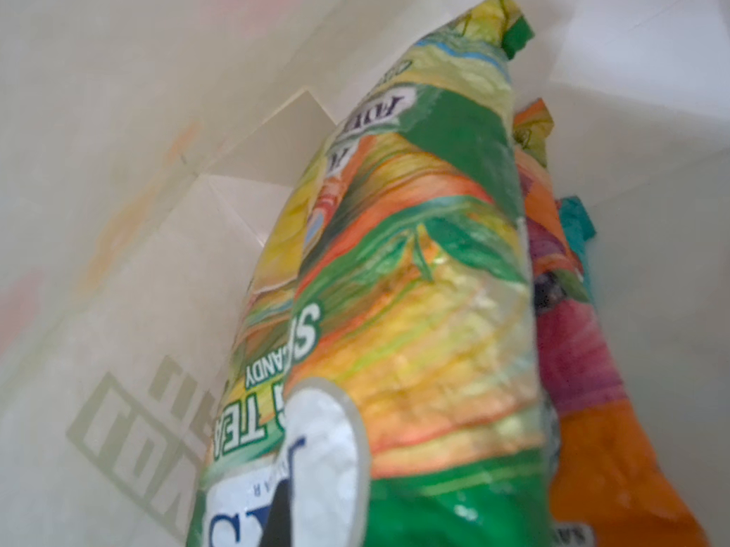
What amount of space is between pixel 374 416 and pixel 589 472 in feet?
0.259

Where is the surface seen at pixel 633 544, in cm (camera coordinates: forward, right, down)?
(11.5, 5.6, 5.4)

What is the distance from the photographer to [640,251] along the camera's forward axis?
0.198 metres

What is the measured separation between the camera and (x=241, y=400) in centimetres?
10.3

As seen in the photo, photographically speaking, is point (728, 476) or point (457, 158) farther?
point (728, 476)

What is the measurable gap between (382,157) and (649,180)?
0.512 feet

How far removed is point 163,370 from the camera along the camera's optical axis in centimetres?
17.1

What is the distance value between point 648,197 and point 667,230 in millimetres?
14

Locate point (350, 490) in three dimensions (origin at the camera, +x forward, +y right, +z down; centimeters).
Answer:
(6.5, -0.2, 2.6)

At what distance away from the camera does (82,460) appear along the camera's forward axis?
138 mm

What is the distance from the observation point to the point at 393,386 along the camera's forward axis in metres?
0.068

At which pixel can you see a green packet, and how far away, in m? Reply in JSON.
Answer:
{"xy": [428, 326], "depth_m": 0.071}

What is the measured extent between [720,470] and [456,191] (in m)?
0.148

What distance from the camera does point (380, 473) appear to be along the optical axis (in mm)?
64

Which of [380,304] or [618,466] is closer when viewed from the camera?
[380,304]

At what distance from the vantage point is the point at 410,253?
0.078 metres

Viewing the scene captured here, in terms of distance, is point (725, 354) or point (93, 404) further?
point (725, 354)

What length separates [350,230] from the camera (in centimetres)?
8.6
